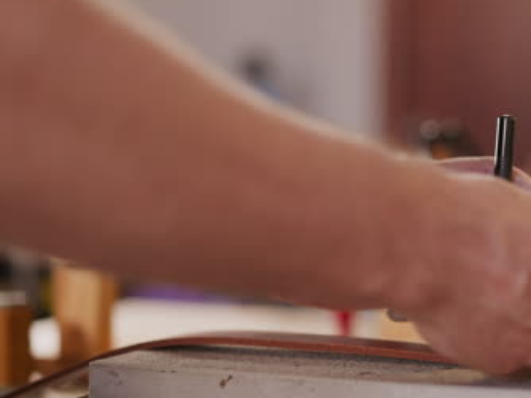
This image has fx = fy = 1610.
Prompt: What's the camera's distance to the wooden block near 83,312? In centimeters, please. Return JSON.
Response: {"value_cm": 162.2}

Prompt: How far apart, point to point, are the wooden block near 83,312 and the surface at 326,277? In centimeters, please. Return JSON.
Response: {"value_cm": 66.9}

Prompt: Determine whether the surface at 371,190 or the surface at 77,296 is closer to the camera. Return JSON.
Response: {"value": "surface at 371,190"}

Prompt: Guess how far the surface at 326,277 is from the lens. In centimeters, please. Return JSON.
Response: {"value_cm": 101.0}

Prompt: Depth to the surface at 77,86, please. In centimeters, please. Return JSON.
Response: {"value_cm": 93.3}

